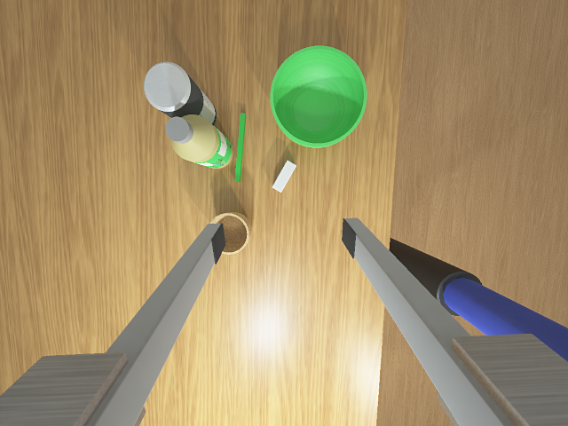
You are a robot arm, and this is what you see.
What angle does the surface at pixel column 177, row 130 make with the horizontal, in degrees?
Approximately 0°.
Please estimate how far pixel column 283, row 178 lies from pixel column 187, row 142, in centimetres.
Approximately 17.3 centimeters.
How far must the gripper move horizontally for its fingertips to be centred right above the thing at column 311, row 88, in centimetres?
Approximately 18.5 centimeters.
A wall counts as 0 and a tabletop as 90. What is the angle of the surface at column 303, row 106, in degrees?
Approximately 90°.
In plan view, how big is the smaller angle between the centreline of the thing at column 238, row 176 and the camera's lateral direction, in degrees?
Approximately 84°.
